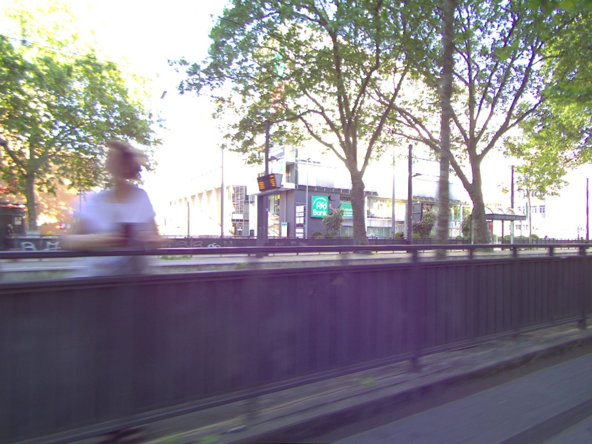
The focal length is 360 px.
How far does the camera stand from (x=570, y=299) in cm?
427

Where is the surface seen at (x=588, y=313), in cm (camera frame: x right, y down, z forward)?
(354, 107, 444)

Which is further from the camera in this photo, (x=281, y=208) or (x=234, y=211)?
(x=234, y=211)

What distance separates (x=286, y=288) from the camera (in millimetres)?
8912

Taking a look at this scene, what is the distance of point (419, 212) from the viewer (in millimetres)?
42299

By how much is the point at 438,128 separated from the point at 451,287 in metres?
1.67

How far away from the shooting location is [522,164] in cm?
3168

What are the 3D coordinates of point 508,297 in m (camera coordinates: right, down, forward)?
(2.06, 0.70, 3.56)

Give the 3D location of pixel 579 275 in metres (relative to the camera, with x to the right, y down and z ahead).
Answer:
(3.35, 0.61, 4.35)

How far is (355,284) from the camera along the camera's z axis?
30.6 ft

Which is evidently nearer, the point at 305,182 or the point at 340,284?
the point at 340,284

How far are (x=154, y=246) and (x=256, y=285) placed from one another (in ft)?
24.1

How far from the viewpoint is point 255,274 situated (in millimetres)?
10803

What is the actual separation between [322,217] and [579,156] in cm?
2584

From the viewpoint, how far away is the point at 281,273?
37.3 ft

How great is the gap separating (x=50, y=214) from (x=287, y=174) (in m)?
30.7

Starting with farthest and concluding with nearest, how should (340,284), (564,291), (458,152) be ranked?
(458,152)
(340,284)
(564,291)

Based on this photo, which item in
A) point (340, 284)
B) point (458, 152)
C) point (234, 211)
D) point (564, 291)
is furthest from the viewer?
point (234, 211)

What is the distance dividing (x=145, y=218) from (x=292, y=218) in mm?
43010

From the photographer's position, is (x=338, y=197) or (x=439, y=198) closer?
(x=439, y=198)

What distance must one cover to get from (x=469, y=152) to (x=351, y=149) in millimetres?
9982

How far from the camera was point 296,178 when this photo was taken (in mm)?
45030

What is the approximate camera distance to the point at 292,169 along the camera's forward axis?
46.3m
